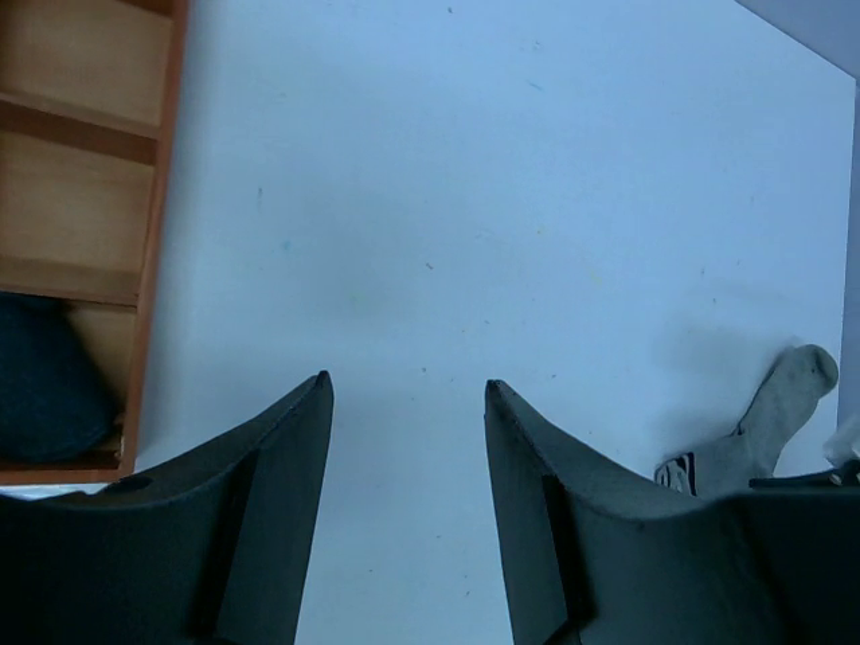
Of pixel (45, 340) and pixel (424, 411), pixel (424, 411) is lower.
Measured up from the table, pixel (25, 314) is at 4.1 cm.
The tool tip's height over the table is 20.7 cm.
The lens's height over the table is 34.1 cm.
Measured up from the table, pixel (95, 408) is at 4.2 cm.
